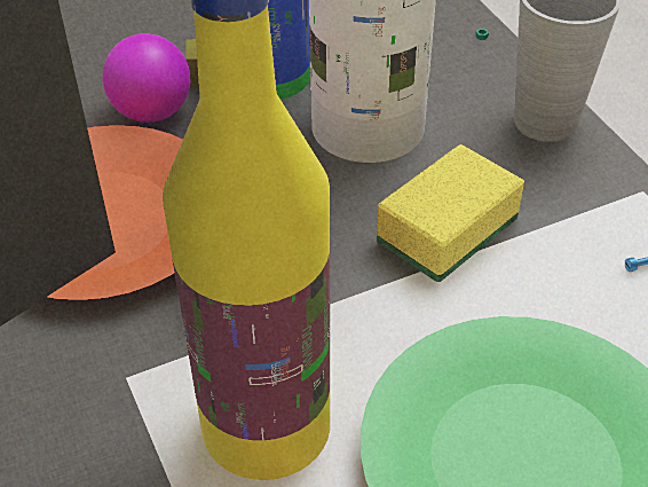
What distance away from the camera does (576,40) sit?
69.4 cm

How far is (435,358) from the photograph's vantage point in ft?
1.980

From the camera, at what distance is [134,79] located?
2.430 ft

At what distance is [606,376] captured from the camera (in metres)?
0.596

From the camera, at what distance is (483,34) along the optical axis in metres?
0.861

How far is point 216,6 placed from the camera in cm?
37.1

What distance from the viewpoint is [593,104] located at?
1844mm

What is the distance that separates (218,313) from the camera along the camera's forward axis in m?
0.463

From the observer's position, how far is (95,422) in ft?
1.937

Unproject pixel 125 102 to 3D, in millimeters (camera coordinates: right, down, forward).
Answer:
(-149, -105, 751)
